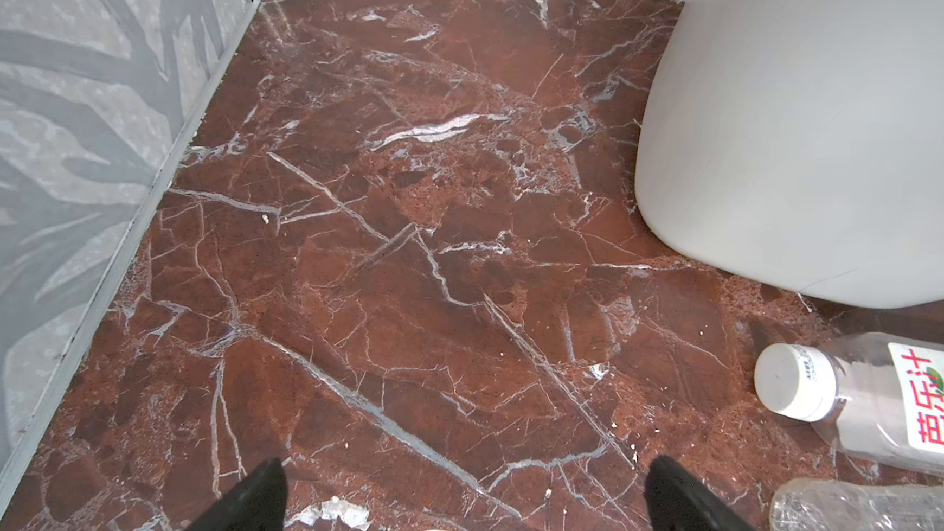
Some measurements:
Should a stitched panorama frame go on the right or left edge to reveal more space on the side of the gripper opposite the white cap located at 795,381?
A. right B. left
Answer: B
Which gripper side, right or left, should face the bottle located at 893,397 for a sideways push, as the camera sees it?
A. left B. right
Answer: B
